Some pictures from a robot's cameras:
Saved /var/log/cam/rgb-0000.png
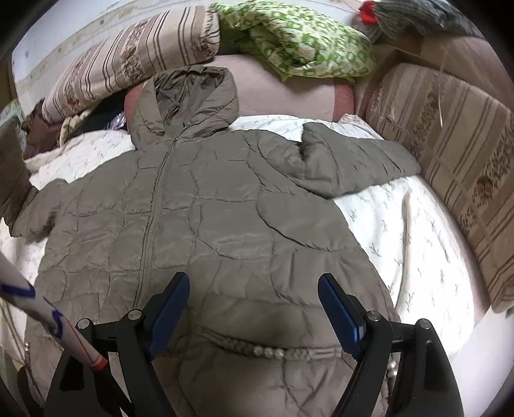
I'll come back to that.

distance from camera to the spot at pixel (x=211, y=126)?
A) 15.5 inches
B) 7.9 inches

A

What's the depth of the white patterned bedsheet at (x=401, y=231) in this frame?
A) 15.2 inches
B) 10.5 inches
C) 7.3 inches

B

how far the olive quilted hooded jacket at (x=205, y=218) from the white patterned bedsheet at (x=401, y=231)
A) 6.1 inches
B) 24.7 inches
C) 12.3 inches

C

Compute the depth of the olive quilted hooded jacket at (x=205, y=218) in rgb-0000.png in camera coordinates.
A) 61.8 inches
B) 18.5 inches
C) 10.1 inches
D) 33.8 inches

C

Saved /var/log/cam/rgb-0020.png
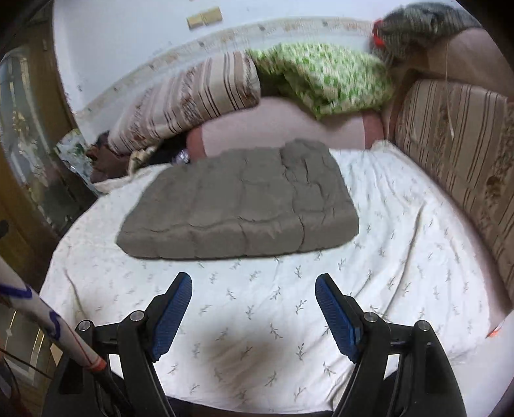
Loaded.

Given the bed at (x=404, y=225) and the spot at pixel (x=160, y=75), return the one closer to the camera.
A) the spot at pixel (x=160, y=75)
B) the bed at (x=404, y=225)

B

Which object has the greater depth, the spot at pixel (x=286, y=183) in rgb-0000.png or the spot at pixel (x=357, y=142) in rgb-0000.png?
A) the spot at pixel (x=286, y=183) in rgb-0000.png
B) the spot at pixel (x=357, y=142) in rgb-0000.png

B

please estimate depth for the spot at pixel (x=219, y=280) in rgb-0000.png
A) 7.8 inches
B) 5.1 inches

A

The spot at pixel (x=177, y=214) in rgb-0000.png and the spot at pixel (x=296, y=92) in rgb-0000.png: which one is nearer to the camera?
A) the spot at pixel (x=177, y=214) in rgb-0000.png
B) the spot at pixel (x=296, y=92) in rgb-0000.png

A

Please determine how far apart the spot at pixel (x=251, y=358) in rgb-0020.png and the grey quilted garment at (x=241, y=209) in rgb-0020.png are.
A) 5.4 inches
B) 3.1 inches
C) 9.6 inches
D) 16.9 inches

C

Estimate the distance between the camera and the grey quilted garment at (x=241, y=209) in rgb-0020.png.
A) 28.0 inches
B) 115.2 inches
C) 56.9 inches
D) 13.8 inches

D

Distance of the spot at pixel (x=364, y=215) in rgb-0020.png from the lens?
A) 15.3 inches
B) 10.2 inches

A

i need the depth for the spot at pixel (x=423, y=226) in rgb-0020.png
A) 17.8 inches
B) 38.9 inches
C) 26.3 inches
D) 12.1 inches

D

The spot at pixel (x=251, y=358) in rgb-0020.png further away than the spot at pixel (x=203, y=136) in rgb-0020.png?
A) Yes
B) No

B

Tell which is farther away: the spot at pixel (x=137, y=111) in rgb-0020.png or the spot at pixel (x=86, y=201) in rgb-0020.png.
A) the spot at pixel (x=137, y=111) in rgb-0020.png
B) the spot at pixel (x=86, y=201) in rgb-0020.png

B

